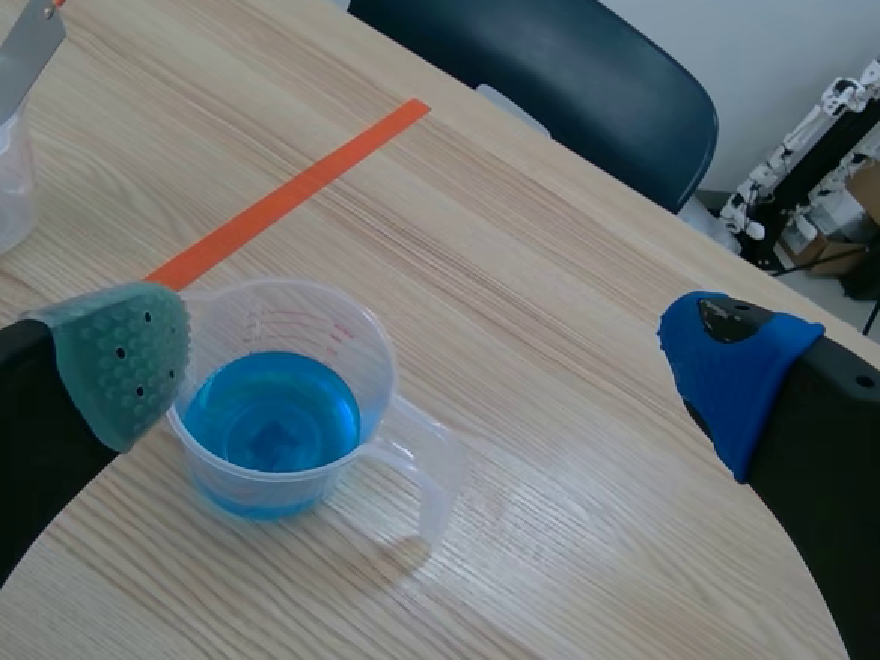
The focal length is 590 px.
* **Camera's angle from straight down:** 38 deg
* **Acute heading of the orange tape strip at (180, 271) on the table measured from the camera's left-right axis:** 58 deg
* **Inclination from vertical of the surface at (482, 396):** 90 deg
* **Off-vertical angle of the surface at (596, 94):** 28 deg
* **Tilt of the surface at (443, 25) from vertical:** 6 deg
